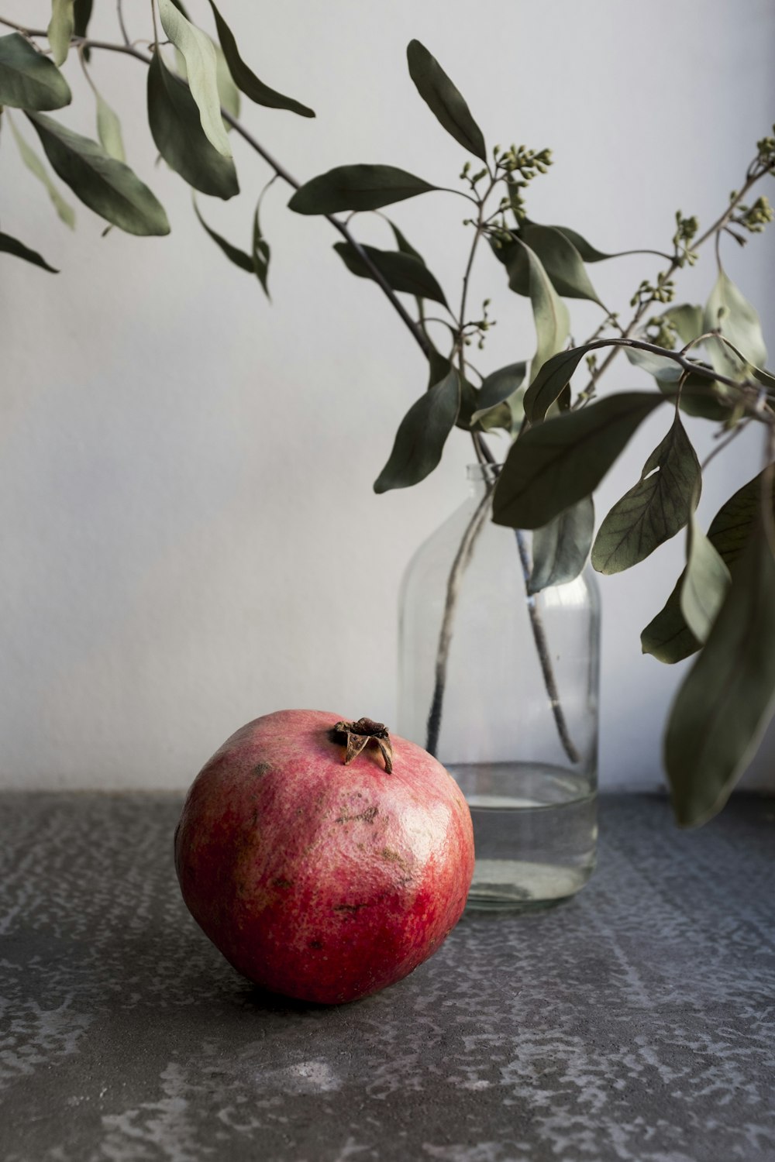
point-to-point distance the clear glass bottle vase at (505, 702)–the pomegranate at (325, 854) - 15.3 centimeters
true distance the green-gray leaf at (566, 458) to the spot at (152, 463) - 36.6 centimeters
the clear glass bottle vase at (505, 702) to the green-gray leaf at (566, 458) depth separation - 18.4 centimeters
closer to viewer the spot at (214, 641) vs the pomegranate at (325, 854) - The pomegranate at (325, 854)
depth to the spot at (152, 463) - 75.9 centimeters
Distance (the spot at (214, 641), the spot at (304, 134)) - 25.4 centimeters
